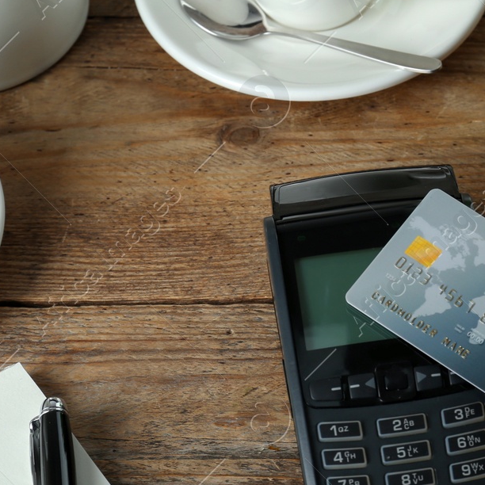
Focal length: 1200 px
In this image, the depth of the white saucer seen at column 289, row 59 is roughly 53.2 cm.
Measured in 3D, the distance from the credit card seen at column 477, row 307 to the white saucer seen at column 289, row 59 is 15.6 cm.
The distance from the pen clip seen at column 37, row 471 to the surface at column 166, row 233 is 11.6 cm.
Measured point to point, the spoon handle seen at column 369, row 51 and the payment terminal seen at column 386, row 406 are 16.8 cm apart.
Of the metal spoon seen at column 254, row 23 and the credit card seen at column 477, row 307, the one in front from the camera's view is the credit card.
